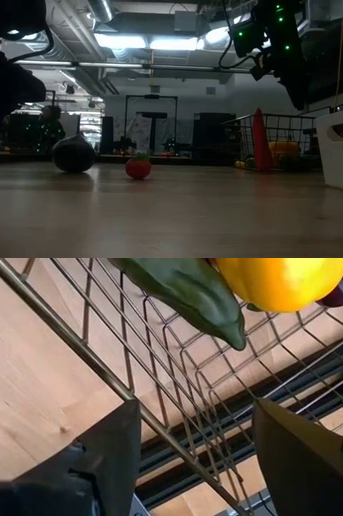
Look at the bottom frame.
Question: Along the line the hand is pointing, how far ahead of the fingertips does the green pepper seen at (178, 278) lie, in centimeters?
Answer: 11.1 cm.

